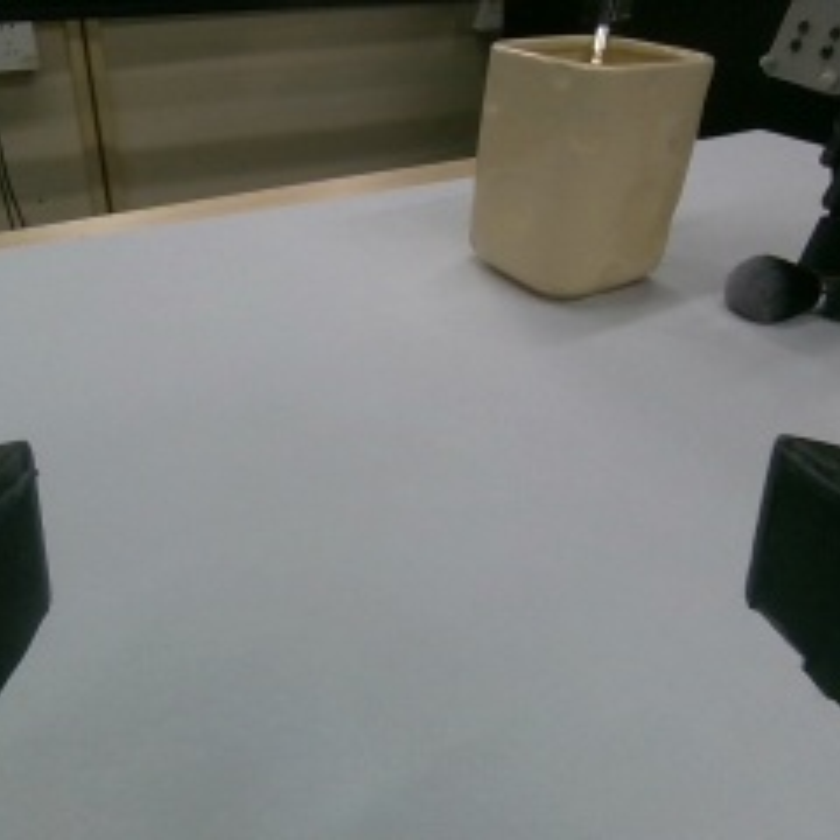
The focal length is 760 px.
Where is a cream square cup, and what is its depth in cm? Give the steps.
Location: (586, 138)
Edge pixels: (559, 294), (601, 63)
Size in pixels = √((601 - 559)² + (294 - 63)²) = 235 px
Real size ≈ 10.2 cm
Distance from the camera = focal length · real size / size in pixels = 760 · 10.2 / 235 = 33.0 cm
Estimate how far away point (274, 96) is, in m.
1.60
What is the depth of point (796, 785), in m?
0.17
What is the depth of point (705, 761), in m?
0.18
